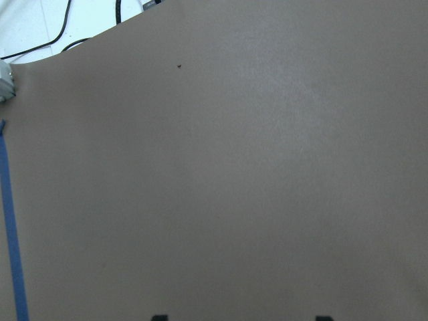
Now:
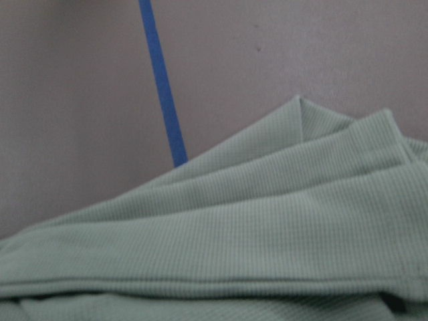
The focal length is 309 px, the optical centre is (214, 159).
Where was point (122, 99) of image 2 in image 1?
out of view
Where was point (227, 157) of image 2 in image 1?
out of view
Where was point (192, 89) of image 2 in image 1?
[46, 306]
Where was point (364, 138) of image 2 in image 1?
out of view
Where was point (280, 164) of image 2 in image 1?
out of view
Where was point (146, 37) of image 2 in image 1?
[9, 240]
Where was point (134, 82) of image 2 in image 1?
out of view
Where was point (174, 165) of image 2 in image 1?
out of view
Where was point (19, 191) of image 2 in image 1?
out of view
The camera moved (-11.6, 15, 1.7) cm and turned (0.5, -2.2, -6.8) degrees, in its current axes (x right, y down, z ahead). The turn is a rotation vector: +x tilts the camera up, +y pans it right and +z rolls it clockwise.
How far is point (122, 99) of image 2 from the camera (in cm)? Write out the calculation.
In image 1: out of view, so can't triangulate
Depth by eye ~ 23.4 cm
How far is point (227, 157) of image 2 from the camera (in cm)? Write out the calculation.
In image 1: out of view, so can't triangulate
Depth by eye ~ 19.8 cm
